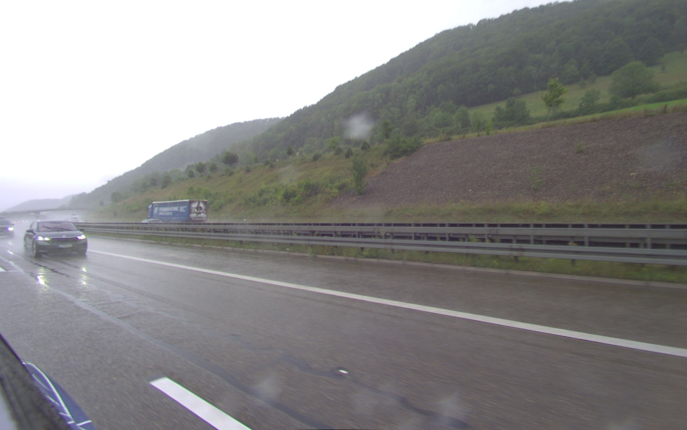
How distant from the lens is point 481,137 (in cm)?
5323

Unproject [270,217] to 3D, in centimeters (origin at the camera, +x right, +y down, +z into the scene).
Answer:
(-1025, 50, 5389)

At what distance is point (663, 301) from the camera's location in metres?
7.60

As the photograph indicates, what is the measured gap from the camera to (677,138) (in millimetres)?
33079

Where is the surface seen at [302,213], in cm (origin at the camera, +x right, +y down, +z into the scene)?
(-490, -2, 4960)

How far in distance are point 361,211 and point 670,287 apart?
35.0 m

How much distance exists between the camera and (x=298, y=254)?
14883mm

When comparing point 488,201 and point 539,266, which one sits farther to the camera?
point 488,201

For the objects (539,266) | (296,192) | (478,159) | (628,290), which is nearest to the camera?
(628,290)

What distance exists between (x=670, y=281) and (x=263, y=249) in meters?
13.9

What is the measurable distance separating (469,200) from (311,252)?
26.2 metres

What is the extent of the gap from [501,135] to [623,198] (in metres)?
25.3

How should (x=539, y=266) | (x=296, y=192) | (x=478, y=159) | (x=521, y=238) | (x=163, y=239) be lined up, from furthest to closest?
(x=296, y=192), (x=478, y=159), (x=163, y=239), (x=521, y=238), (x=539, y=266)

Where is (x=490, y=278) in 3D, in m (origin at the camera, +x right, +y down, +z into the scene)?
(4.23, 1.74, 9.90)

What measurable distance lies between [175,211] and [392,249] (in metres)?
45.8

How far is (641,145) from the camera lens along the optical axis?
34.2 metres

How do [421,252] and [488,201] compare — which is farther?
[488,201]

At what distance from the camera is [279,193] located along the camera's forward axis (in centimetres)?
5923

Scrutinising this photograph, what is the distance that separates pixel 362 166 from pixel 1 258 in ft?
128

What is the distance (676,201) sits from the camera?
2445 cm

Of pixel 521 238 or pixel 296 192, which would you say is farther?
pixel 296 192

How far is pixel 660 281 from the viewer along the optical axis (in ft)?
24.7

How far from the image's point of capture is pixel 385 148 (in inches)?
2337
